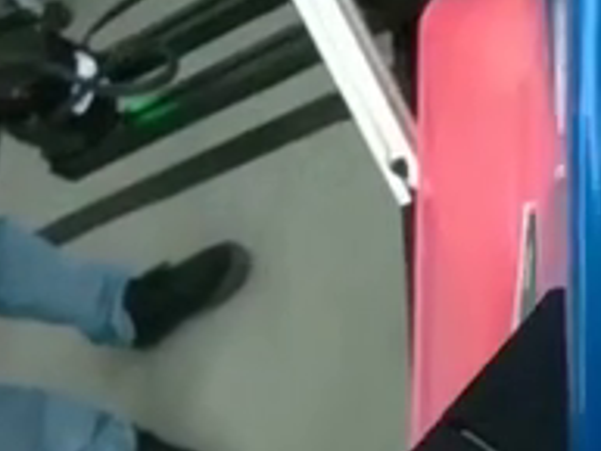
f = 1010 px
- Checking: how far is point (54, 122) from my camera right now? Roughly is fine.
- Approx. 663 mm.
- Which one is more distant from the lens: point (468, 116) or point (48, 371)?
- Point (48, 371).
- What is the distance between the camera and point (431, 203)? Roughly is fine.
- Approx. 425 mm.
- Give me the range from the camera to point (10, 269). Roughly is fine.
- Approx. 1704 mm.
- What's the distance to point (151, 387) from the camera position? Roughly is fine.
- Approx. 1895 mm.
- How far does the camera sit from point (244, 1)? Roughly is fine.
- Approx. 640 mm.
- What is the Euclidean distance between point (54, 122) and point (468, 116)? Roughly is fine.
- Approx. 308 mm.
